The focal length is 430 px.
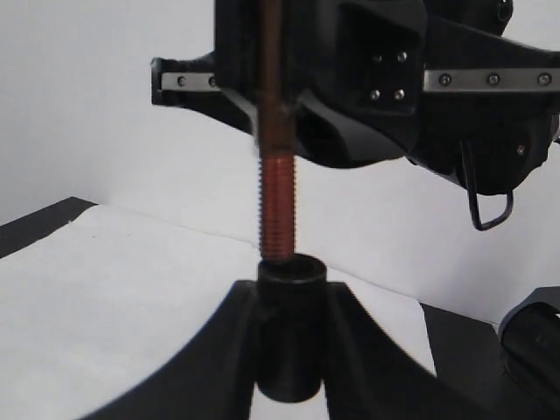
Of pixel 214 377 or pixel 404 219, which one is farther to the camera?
pixel 404 219

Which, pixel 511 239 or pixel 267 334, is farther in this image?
pixel 511 239

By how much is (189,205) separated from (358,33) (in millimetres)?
676

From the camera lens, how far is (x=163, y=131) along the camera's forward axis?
717 millimetres

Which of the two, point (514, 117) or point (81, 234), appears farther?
point (81, 234)

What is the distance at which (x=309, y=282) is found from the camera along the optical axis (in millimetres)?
99

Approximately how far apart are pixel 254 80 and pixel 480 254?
2.251 ft

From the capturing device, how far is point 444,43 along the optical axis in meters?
0.145

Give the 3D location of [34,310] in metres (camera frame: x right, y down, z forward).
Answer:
(-0.279, 0.135, 0.495)

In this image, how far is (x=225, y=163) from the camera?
0.718 meters

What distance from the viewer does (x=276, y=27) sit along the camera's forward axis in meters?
0.093

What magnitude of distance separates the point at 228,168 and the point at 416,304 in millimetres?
388

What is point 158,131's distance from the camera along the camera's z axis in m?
0.718

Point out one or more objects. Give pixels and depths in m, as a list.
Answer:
- sleeve (290, 333): 0.100 m

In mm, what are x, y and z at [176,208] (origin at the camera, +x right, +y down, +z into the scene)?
(-186, 31, 771)

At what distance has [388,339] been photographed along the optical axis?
8.7 centimetres

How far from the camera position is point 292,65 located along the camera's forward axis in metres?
0.094

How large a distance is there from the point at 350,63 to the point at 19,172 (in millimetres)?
855
